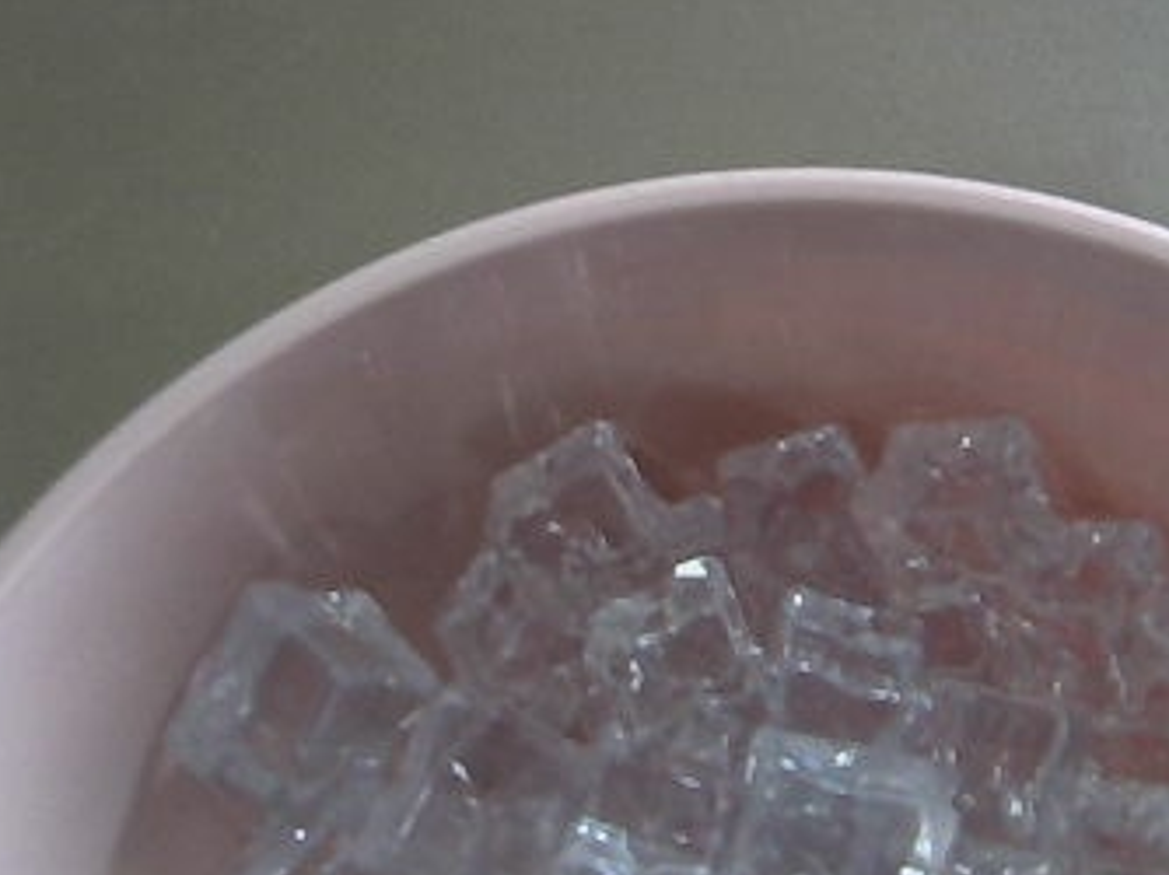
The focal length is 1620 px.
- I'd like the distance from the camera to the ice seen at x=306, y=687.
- 209mm
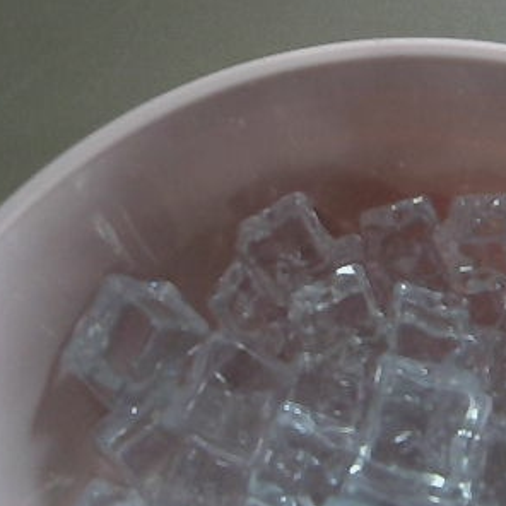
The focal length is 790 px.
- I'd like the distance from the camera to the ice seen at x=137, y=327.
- 189mm
